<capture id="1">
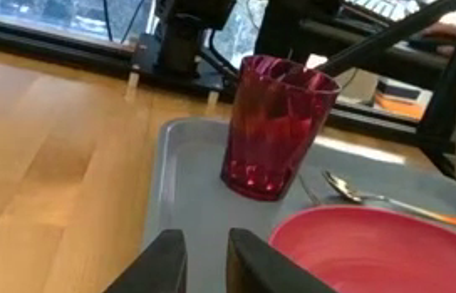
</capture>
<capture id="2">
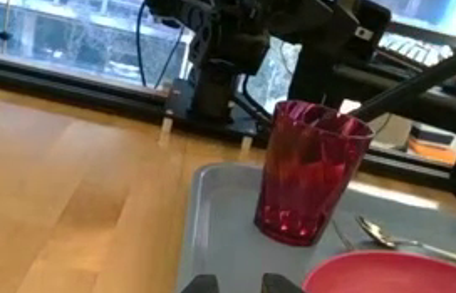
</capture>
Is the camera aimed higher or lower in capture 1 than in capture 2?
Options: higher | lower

lower

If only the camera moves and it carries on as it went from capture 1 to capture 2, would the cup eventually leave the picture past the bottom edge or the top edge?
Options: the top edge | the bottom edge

the bottom edge

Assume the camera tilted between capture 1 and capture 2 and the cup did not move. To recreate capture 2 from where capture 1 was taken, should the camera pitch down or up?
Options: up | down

up

